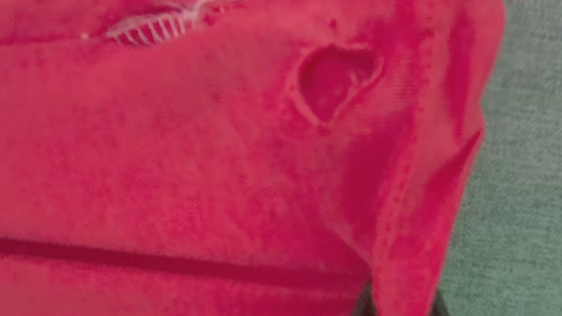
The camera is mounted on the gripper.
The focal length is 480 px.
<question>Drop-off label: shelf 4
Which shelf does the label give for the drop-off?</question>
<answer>shelf 4</answer>
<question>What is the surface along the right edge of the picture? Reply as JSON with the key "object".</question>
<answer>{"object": "grey-green woven fabric"}</answer>
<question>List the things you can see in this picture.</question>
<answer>red cloth, grey-green fabric surface, gripper tips</answer>
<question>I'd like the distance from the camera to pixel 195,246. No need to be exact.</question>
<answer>0.11 m</answer>
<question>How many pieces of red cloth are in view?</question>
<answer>There is one piece of red cloth.</answer>
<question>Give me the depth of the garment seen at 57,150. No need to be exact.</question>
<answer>0.12 m</answer>
